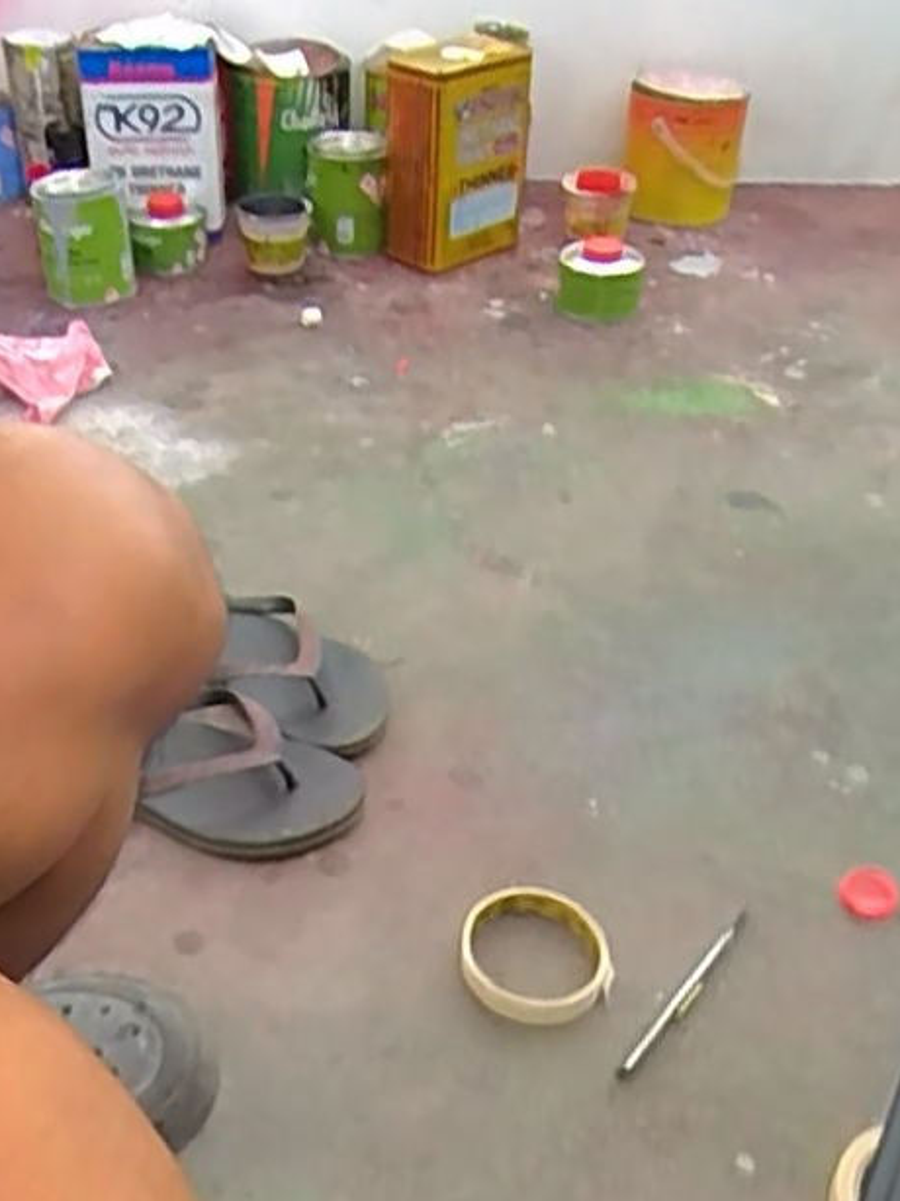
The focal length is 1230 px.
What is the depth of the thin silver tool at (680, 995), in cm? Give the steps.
Opposite edges: (744, 921), (617, 1078)
True size across the line of sight ≈ 11.7 cm
Size in the image = √((744 - 617)² + (1078 - 921)²) = 202 px
Depth = focal length · true size / size in the image = 1230 · 11.7 / 202 = 71.2 cm
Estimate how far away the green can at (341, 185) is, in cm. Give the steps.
Opposite edges: (346, 129), (343, 256)
True size across the line of sight ≈ 16.2 cm
Size in the image = √((346 - 343)² + (256 - 129)²) = 127 px
Depth = focal length · true size / size in the image = 1230 · 16.2 / 127 = 156.9 cm
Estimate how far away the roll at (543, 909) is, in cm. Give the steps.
Opposite edges: (458, 956), (611, 956)
True size across the line of sight ≈ 9.0 cm
Size in the image = 611 - 458 = 153 px
Depth = focal length · true size / size in the image = 1230 · 9.0 / 153 = 72.4 cm
